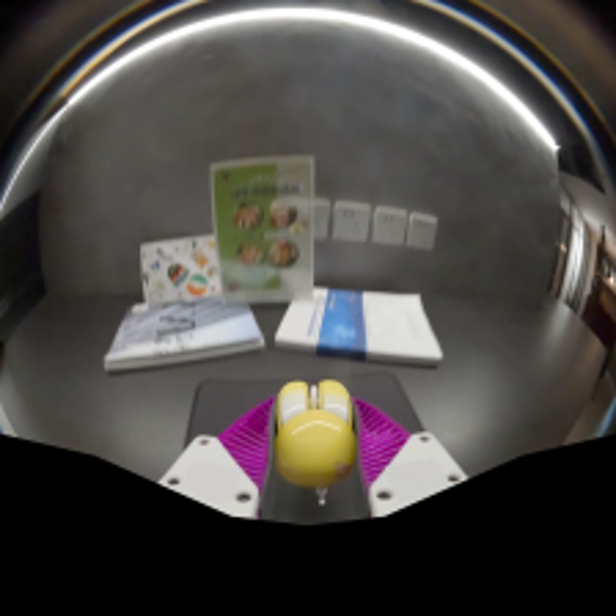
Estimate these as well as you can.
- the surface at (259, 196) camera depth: 44 cm
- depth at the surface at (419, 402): 31 cm
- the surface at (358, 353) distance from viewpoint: 39 cm
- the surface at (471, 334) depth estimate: 49 cm
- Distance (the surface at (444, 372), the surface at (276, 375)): 29 cm
